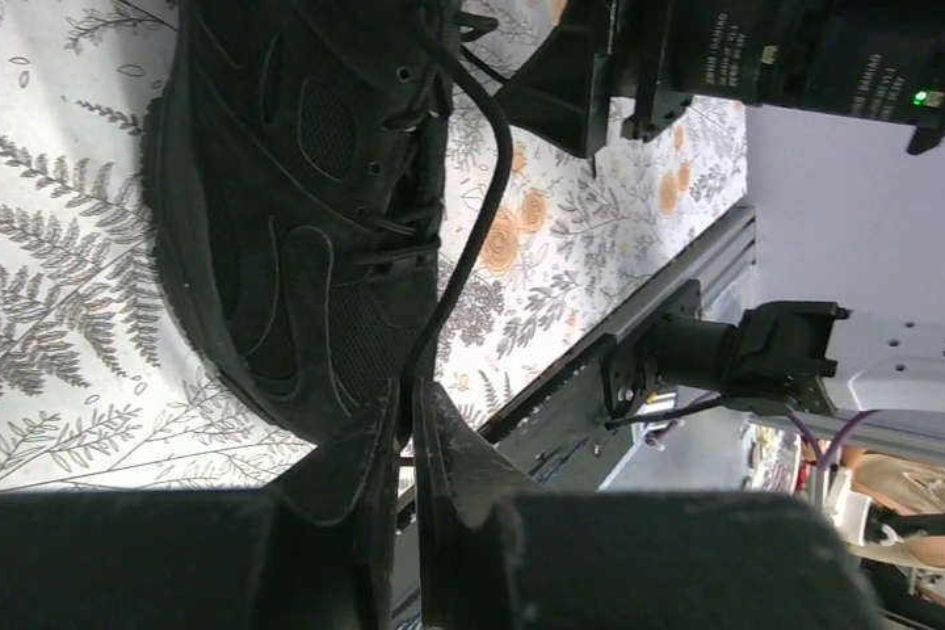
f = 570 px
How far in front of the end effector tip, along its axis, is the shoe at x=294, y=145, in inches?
3.0 in

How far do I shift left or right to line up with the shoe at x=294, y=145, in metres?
left 0.037 m

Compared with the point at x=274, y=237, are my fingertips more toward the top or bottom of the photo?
bottom

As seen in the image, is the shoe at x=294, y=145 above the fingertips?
yes

